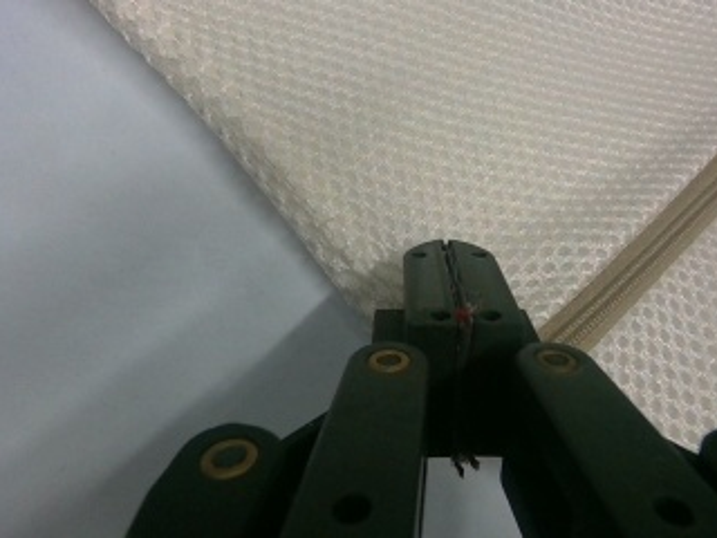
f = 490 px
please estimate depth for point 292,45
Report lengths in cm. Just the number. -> 12.6
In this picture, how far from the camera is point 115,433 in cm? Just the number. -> 9.8
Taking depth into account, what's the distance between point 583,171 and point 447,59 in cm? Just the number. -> 4.9
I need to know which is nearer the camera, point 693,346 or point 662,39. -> point 693,346
